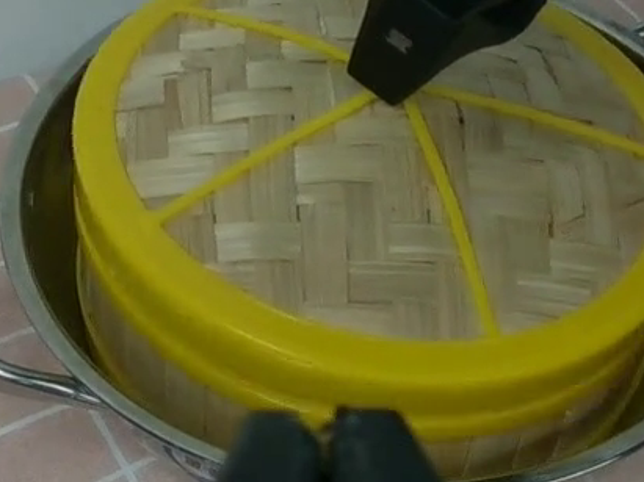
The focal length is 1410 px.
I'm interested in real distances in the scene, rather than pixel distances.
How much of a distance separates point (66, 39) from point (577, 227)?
0.287 metres

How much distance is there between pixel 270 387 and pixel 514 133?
0.133m

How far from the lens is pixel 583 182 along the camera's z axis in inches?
19.36

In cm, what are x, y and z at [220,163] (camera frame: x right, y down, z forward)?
(-3.4, -2.6, 46.9)

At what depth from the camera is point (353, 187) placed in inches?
18.39

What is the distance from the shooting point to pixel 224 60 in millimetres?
502

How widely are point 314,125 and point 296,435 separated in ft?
1.231

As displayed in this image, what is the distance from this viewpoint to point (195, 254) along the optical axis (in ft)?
1.463

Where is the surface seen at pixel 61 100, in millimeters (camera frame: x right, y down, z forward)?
(-97, -53, 525)

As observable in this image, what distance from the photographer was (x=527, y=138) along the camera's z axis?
19.61 inches

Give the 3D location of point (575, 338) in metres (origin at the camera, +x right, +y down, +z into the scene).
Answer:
(0.079, 0.031, 0.447)

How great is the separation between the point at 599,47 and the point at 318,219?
0.153m

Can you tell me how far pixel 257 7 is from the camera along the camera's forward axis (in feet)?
1.726

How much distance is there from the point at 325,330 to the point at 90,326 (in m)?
0.091

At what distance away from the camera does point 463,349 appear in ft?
1.436

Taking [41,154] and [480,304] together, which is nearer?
[480,304]

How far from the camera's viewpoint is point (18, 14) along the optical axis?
0.634 meters

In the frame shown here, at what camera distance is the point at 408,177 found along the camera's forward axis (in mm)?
472

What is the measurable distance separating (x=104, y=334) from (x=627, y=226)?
0.592ft
